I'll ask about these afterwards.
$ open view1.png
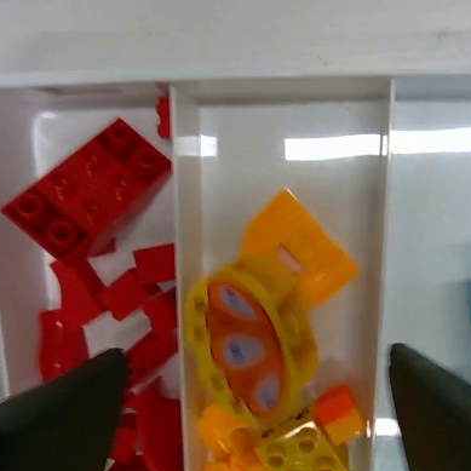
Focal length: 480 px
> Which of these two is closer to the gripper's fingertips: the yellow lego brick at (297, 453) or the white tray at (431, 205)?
The yellow lego brick.
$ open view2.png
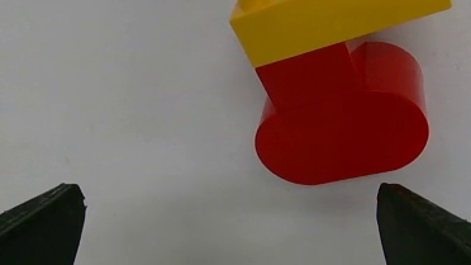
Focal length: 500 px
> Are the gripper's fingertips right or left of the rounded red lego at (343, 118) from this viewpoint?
Left.
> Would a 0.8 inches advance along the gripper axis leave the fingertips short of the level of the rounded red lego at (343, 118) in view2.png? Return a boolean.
True
